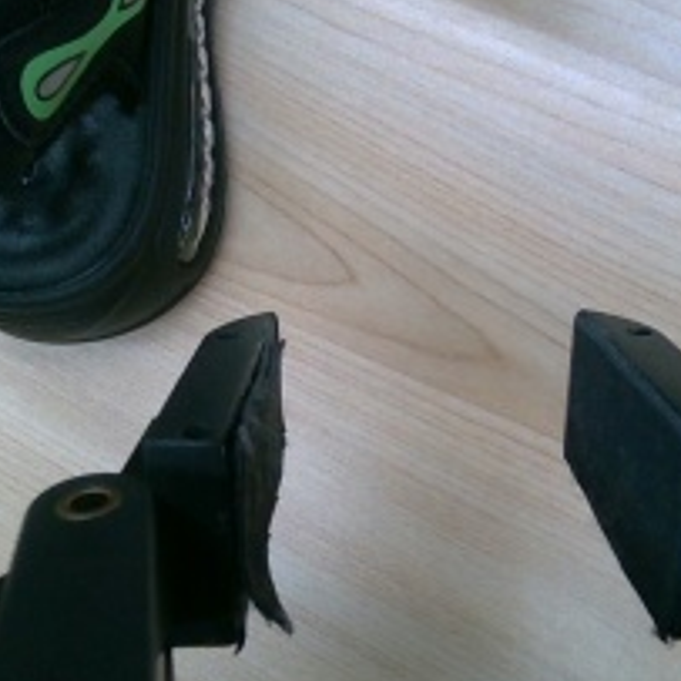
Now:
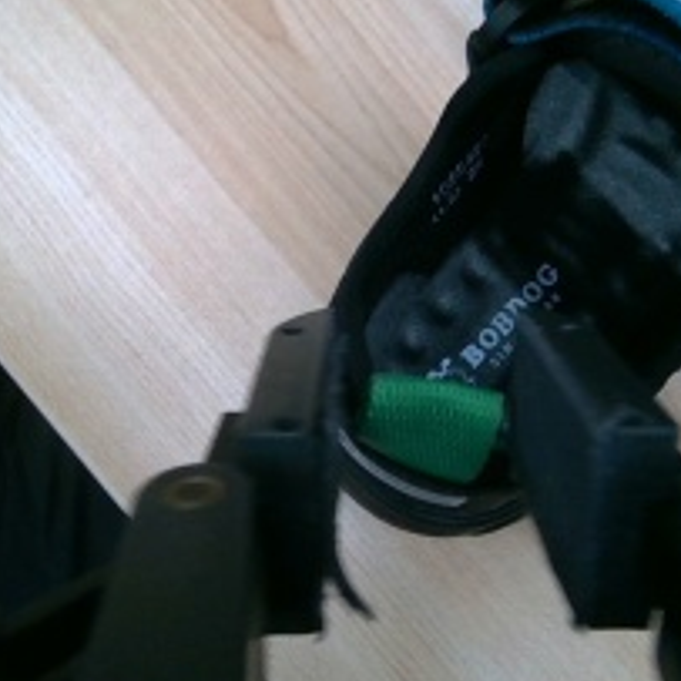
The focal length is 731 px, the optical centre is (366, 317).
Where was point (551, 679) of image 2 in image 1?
hidden
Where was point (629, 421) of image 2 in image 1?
on the gripper
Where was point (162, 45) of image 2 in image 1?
out of view
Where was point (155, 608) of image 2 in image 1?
on the gripper
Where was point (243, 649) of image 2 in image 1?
on the gripper
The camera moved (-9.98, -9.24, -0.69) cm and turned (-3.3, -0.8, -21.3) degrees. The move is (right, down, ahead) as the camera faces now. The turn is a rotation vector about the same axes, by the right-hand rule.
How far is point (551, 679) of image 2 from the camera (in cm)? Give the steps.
Match in image 1: hidden, so can't triangulate
Depth ≈ 19.3 cm
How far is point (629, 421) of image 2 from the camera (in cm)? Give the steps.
Match in image 1: it moves with the camera, so can't triangulate
Depth ≈ 7.2 cm
